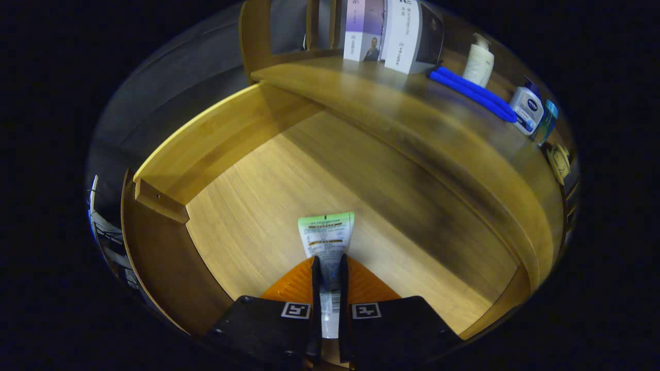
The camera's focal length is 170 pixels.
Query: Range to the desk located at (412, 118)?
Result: 7.9 centimeters
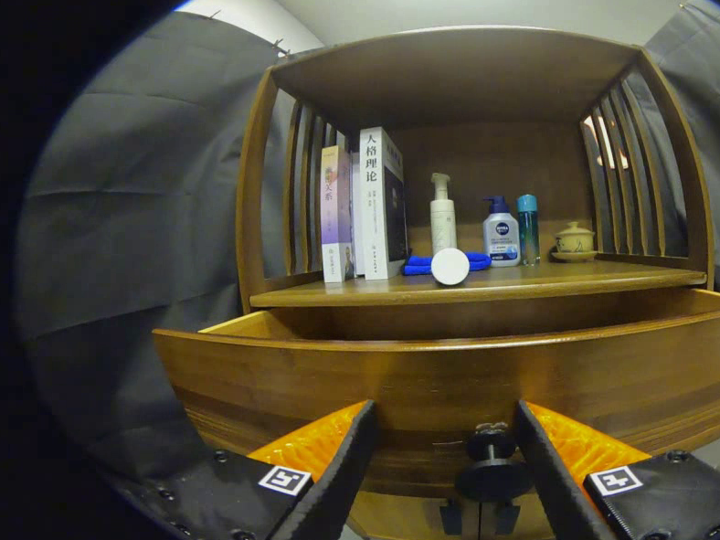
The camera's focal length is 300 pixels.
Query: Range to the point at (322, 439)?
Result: 11.0 centimeters
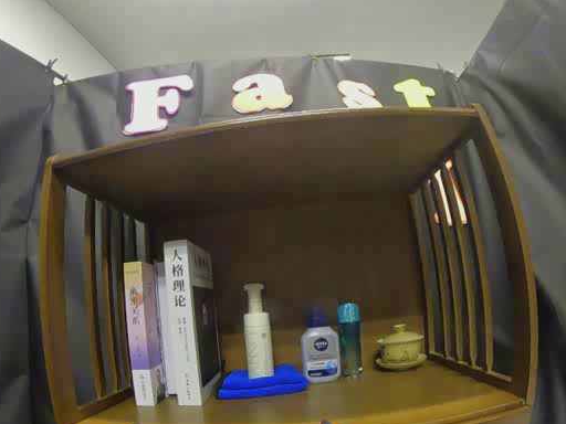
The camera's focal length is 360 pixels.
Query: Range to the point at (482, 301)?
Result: 40.9 centimeters
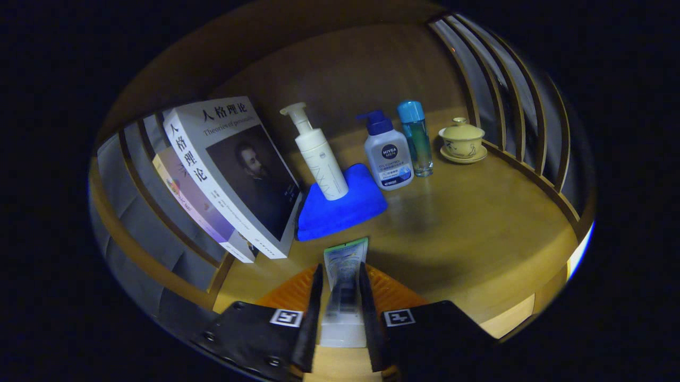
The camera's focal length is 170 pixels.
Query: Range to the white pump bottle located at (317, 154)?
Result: 22.7 centimeters
